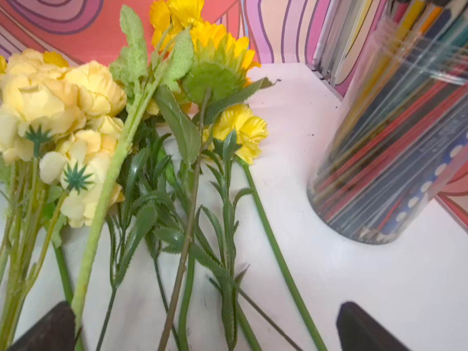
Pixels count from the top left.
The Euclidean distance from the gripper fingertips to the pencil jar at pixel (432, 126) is sixteen centimetres.
